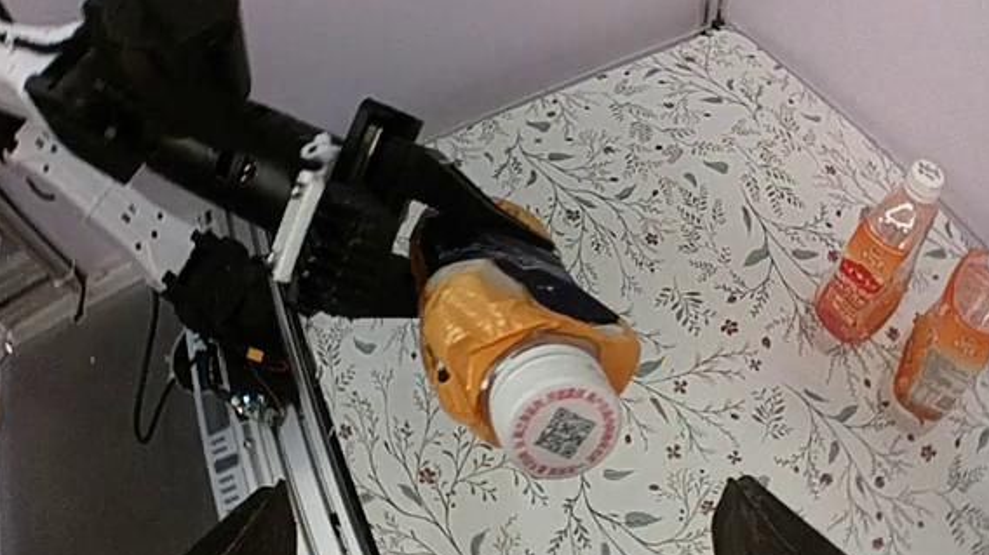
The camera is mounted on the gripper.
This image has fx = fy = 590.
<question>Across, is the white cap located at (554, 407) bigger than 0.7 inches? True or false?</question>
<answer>True.</answer>
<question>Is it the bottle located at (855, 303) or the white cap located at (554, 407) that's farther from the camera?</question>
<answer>The bottle.</answer>
